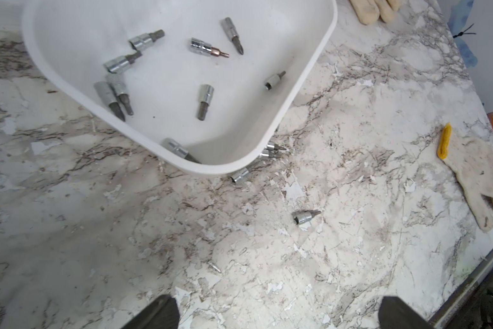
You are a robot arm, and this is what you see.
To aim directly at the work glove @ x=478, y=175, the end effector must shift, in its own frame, down.
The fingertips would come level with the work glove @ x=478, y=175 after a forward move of 27.4 cm.
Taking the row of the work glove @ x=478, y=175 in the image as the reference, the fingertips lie below it.
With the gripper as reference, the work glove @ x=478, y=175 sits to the right.
